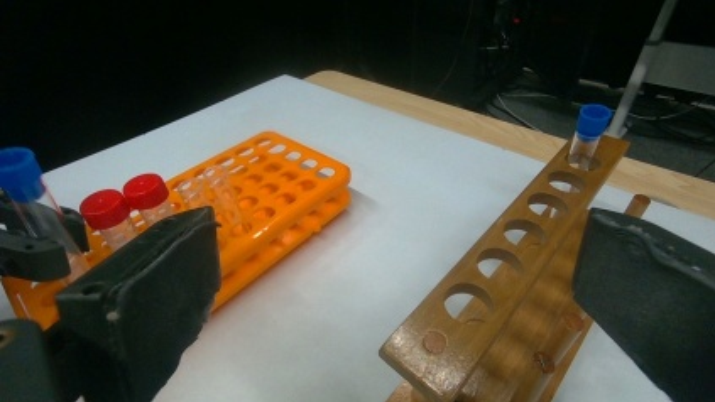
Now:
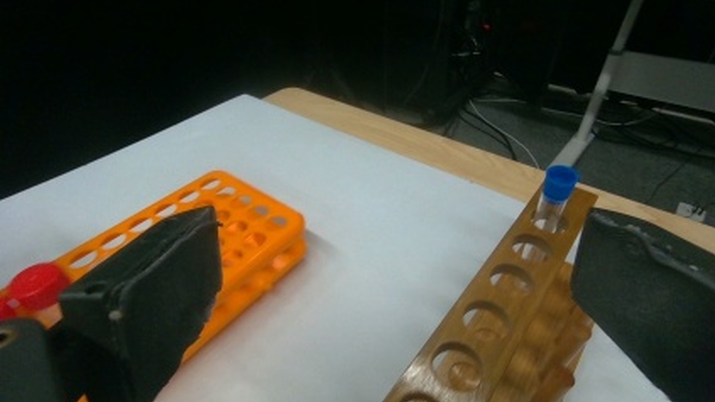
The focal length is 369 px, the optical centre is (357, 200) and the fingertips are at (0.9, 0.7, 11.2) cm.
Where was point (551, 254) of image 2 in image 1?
[583, 188]
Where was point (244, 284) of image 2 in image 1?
[294, 224]
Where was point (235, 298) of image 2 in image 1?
[287, 235]
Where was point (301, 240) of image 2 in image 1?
[346, 191]
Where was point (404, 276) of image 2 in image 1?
[439, 226]
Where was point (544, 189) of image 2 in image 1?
[576, 130]
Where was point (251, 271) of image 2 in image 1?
[299, 214]
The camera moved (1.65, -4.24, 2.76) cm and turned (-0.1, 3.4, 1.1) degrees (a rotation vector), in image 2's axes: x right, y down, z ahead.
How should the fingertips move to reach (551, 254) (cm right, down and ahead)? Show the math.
Match in image 1: (583, 188)
Lens distortion: small
Corrected for the turn = (583, 188) rotated by (0.1, -3.4, -1.1) degrees = (554, 184)
Parallax in y = 184 - 254 = -70 px
Pixels from centre = 184 - 200 = -16 px
Depth = (focal length × move down - pixels from centre × move ahead) / parallax = (369 × (-4.24) - (-16) × 2.76) / (-70) = (-1564.56 - (-44.16)) / (-70) = -1520.4 / (-70) = 21.7 cm
Right of the camera = (x - centre x) × depth / focal length = (551 - 357) × 21.7 / 369 = 11.4 cm
Down from the camera = (y - centre y) × depth / focal length = (254 - 200) × 21.7 / 369 = 3.2 cm
Offset = (right, down, depth) - fingertips = (11.4, 3.2, 21.7) - (0.9, 0.7, 11.2) = (10.5, 2.5, 10.5) cm
Between the fingers? no
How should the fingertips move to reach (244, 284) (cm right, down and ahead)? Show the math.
Match in image 1: (294, 224)
Lens distortion: small
Corrected for the turn = (294, 224) rotated by (0.1, -3.4, -1.1) degrees = (272, 225)
Parallax in y = 225 - 284 = -59 px
Pixels from centre = 225 - 200 = 25 px
Depth = (focal length × move down - pixels from centre × move ahead) / parallax = (369 × (-4.24) - 25 × 2.76) / (-59) = (-1564.56 - 69) / (-59) = -1633.56 / (-59) = 27.7 cm
Right of the camera = (x - centre x) × depth / focal length = (244 - 357) × 27.7 / 369 = -8.5 cm
Down from the camera = (y - centre y) × depth / focal length = (284 - 200) × 27.7 / 369 = 6.3 cm
Offset = (right, down, depth) - fingertips = (-8.5, 6.3, 27.7) - (0.9, 0.7, 11.2) = (-9.4, 5.6, 16.5) cm
Between the fingers? no
